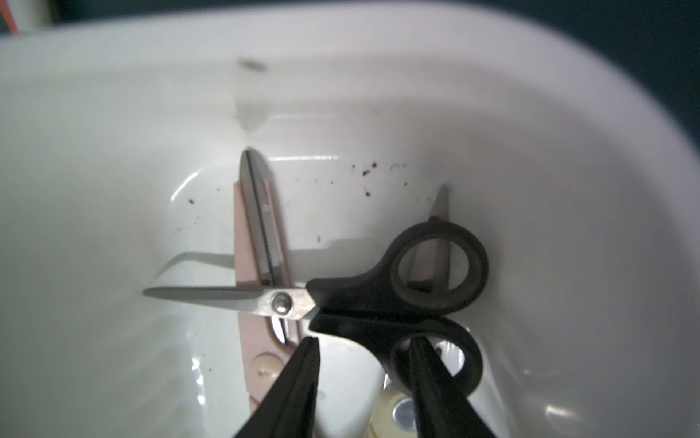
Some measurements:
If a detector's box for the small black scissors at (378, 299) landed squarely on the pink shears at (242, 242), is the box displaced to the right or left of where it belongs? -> left
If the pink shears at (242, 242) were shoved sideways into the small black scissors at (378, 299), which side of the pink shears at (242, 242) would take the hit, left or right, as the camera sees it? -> right
